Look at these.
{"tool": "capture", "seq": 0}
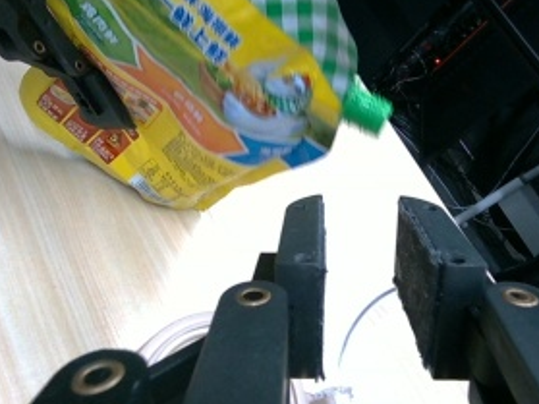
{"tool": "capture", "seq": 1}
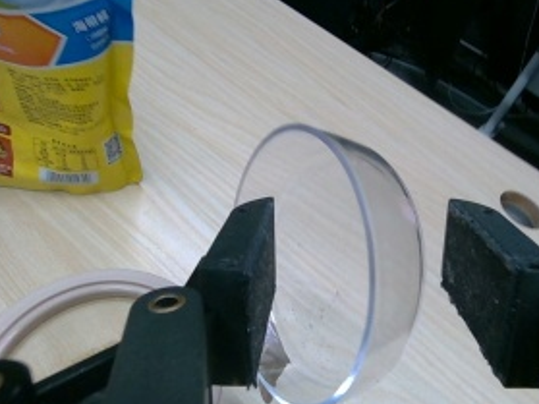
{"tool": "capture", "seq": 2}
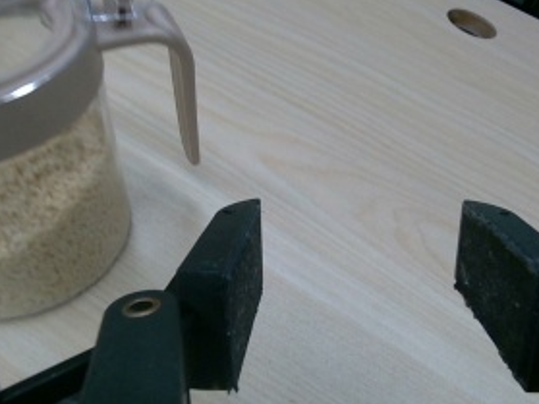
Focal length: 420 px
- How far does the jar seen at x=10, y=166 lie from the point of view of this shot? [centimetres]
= 11.2
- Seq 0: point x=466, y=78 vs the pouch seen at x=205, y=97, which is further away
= point x=466, y=78
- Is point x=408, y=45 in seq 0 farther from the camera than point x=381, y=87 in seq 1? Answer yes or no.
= Yes
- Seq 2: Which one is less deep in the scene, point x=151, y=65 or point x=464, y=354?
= point x=464, y=354
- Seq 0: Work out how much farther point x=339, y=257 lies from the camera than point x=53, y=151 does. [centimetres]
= 8.8
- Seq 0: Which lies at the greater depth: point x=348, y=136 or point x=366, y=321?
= point x=348, y=136
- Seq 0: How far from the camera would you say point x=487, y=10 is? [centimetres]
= 100.9
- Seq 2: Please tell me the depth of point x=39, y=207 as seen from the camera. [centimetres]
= 12.9
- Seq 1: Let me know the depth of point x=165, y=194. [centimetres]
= 32.1
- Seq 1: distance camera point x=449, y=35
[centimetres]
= 165.7
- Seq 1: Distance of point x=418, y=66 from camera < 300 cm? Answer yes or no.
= Yes
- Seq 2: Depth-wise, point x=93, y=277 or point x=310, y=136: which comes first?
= point x=93, y=277
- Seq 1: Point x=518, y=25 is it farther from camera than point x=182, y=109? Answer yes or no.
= Yes
